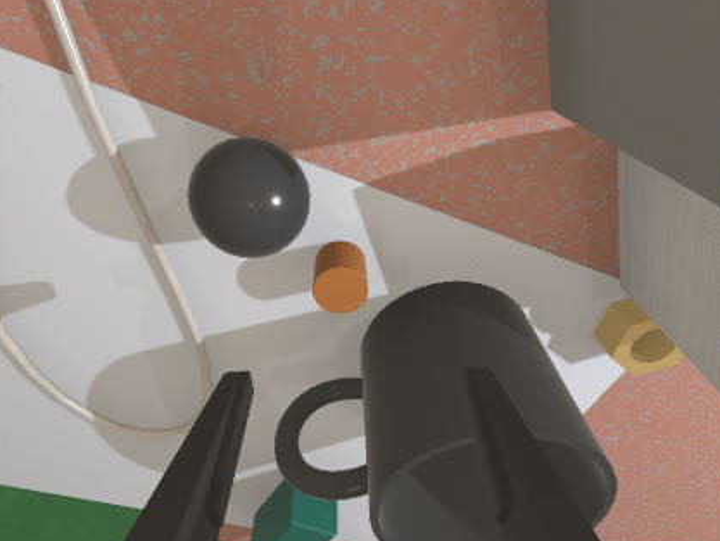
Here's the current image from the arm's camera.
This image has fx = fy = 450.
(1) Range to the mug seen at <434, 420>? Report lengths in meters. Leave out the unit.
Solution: 0.139
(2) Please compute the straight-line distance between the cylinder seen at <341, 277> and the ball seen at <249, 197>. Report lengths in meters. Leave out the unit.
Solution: 0.049
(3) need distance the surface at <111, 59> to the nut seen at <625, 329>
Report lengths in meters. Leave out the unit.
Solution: 0.221
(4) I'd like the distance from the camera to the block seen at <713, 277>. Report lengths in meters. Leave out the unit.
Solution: 0.132
